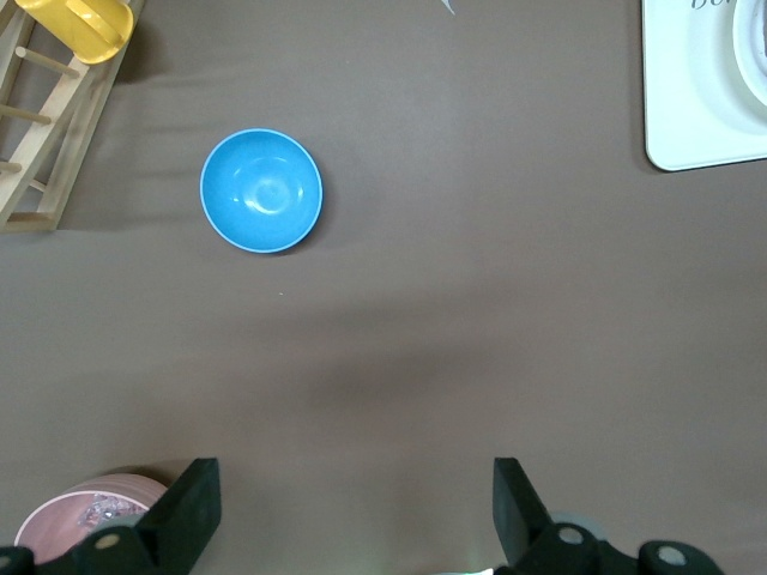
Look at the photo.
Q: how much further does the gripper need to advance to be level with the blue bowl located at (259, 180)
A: 394 millimeters along the approach axis.
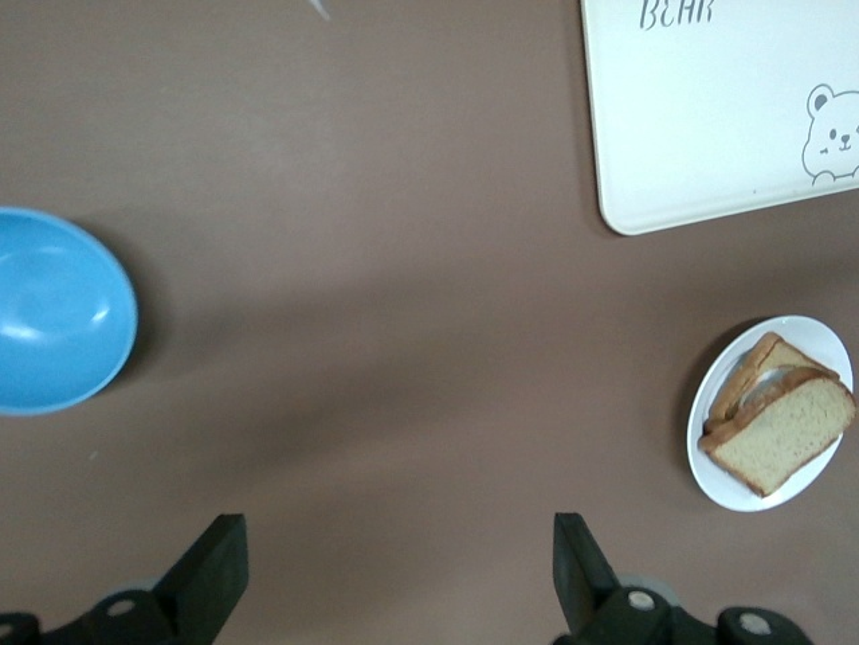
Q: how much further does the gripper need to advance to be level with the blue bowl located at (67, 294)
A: 213 millimeters along the approach axis.
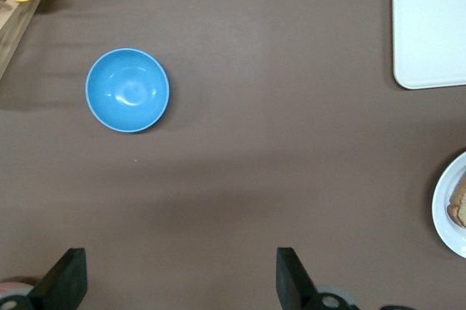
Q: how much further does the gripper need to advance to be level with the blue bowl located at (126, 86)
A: 400 millimeters along the approach axis.
